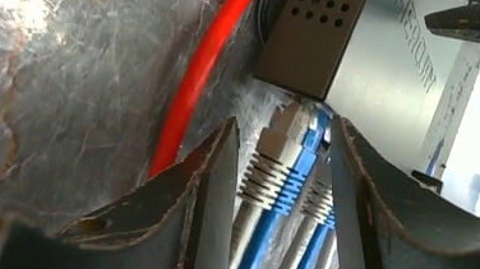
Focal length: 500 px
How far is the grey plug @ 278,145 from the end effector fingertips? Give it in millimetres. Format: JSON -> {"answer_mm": 9}
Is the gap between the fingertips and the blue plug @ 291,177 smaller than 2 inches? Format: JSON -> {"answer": true}
